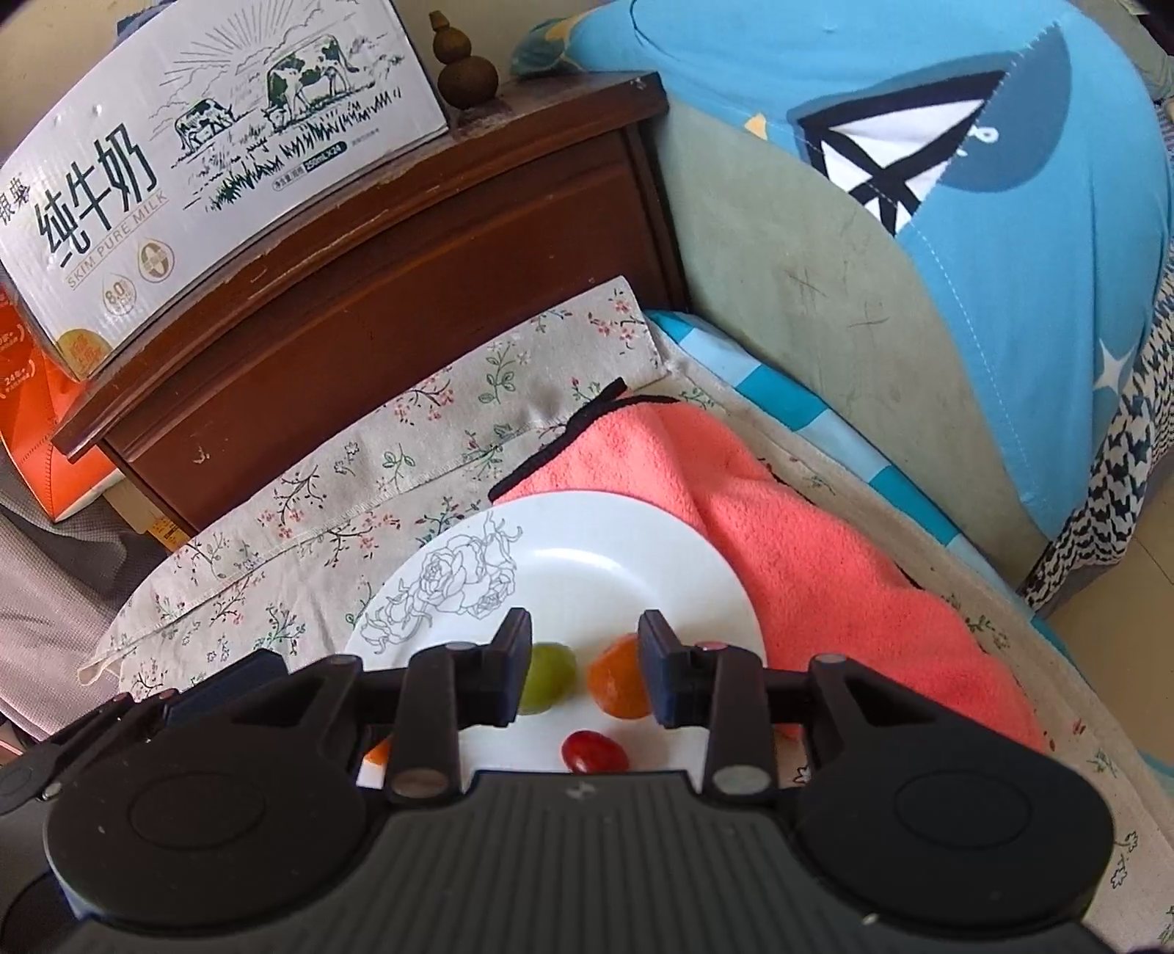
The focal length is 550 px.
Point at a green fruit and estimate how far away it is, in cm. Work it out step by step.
Position in the image: (552, 664)
Opposite edges: (543, 711), (558, 643)
Apparent size = sqrt((558 - 543)**2 + (711 - 643)**2) = 70 px
Actual size ~ 2.8 cm
Distance from the camera = focal length * actual size / apparent size = 550 * 2.8 / 70 = 22.0 cm
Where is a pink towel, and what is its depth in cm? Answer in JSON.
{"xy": [821, 588], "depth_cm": 19.5}
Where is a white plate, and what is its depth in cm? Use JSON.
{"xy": [585, 561], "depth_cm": 24.8}
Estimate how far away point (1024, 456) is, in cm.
16.0
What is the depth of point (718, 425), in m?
0.278
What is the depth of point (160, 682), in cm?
30.5
